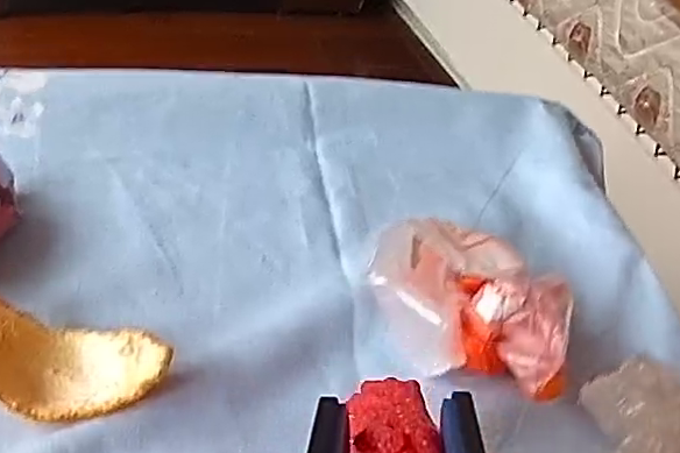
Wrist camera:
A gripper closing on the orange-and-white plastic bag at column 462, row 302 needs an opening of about 5cm.
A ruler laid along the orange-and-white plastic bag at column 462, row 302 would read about 7cm.
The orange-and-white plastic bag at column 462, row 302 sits 25cm from the camera.
